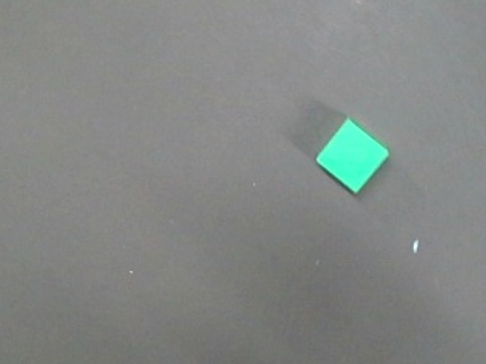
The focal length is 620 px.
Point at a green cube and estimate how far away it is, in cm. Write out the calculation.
Position in the image: (352, 154)
Endpoints: (330, 138), (372, 173)
Apparent size = √((372 − 330)² + (173 − 138)²) = 55 px
Physical size ≈ 3.9 cm
Depth = focal length × physical size ÷ apparent size = 620 × 3.9 ÷ 55 = 44.0 cm
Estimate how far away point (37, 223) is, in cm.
50.6
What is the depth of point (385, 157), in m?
0.433
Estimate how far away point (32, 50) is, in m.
0.468
